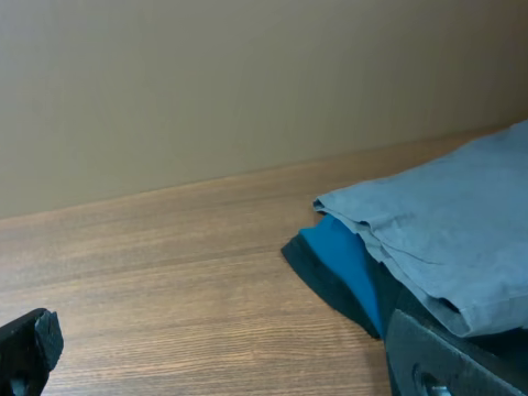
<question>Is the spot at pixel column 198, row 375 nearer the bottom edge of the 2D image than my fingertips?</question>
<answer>yes</answer>
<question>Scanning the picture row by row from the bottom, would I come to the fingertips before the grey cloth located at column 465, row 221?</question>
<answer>yes</answer>
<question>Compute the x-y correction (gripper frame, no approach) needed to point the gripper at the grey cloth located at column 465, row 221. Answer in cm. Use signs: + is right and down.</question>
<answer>[23.6, 9.6]</answer>
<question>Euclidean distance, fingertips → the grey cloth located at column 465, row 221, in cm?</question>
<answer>34.8</answer>
